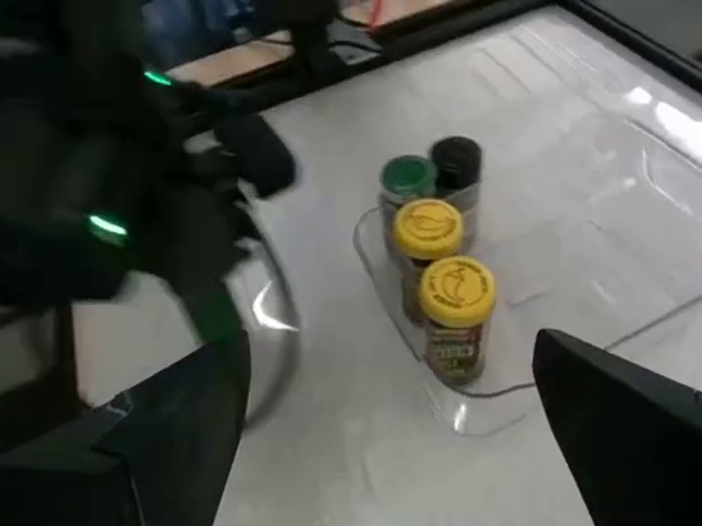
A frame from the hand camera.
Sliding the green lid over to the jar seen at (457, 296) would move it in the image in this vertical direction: down.
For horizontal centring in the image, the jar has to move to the left.
